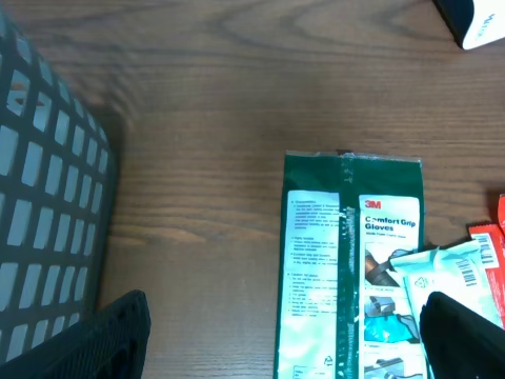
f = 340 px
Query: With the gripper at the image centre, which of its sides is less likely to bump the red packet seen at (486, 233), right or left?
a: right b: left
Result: b
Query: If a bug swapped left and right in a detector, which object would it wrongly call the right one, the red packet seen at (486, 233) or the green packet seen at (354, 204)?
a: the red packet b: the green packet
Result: b
